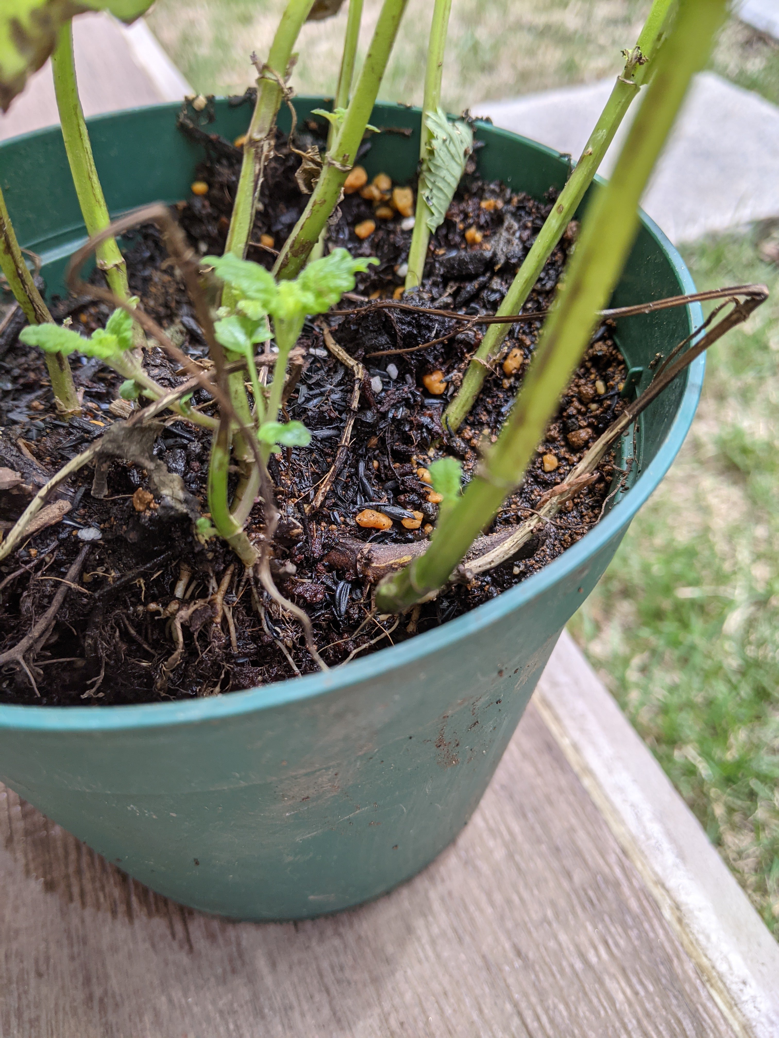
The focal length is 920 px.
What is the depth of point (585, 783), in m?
0.349
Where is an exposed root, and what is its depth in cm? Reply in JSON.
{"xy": [289, 608], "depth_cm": 21.2}
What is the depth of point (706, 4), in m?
0.139
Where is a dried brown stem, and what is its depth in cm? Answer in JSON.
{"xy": [559, 493], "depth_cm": 25.3}
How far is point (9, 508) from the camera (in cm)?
25.1
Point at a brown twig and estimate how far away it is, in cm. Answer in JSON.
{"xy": [544, 312], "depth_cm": 25.9}
